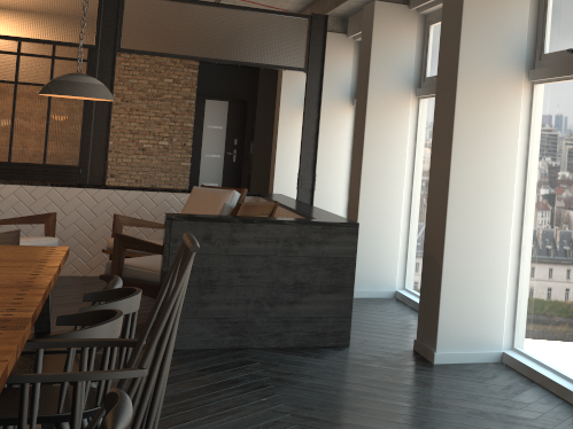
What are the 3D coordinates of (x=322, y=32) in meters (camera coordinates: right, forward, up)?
(0.36, 10.71, 1.96)

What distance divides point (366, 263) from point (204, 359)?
9.59ft

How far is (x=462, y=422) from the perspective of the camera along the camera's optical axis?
4.77m

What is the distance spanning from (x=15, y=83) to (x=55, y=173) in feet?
3.31

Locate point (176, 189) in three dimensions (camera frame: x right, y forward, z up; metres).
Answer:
(-0.96, 9.89, 0.24)

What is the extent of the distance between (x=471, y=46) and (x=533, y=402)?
89.6 inches

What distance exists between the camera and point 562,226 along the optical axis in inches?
220

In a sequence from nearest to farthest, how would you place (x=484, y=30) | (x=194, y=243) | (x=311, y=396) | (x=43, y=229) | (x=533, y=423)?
(x=194, y=243) → (x=533, y=423) → (x=311, y=396) → (x=484, y=30) → (x=43, y=229)

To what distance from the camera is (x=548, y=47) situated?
599 cm

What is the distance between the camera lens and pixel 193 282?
6509 mm

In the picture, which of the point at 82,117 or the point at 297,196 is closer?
the point at 297,196

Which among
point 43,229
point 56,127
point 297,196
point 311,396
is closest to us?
point 311,396

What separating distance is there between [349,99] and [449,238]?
5749 millimetres

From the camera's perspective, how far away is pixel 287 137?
14349mm

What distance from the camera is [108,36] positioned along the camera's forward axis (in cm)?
1044

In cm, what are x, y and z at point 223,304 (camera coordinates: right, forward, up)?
(-35, 654, -56)

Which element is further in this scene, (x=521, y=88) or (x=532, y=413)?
(x=521, y=88)

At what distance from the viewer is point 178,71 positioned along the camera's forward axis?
50.1ft

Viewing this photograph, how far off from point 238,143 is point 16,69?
271 inches

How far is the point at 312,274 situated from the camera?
6.61 metres

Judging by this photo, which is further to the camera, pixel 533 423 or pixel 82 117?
pixel 82 117

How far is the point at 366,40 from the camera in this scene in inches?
352

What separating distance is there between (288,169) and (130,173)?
7.64 feet
